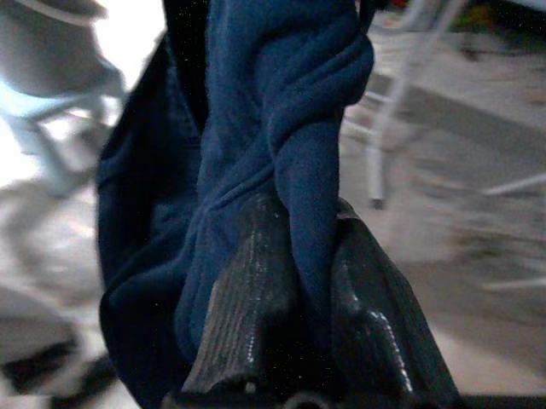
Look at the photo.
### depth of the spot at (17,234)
approximately 90.7 cm

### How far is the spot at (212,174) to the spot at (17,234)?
approximately 103.6 cm

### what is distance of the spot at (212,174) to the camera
approximately 10.8 cm

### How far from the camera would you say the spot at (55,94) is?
approximately 85.9 cm

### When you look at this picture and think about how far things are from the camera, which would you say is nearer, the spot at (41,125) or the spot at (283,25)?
the spot at (283,25)

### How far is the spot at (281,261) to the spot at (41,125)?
approximately 100.1 cm

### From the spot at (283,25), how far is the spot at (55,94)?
approximately 97.9 cm

